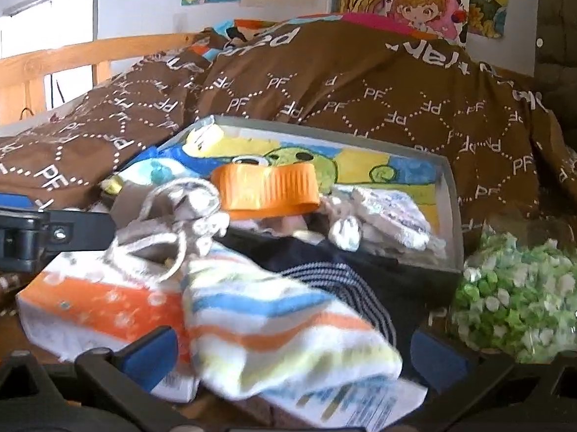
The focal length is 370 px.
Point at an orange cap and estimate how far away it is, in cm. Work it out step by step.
Pixel: (265, 189)
Edge pixels: (263, 165), (267, 218)
Apparent size = √((267 - 263)² + (218 - 165)²) = 53 px
Real size ≈ 4.8 cm
Depth = focal length · real size / apparent size = 370 · 4.8 / 53 = 33.5 cm
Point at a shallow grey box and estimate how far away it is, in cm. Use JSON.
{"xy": [451, 189], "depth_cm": 40.4}
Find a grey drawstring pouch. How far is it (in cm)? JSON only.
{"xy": [171, 219], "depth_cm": 24.4}
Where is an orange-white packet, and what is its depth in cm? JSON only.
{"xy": [93, 303], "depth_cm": 20.3}
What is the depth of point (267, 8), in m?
1.033
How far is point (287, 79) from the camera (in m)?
0.587
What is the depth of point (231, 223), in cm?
32.5
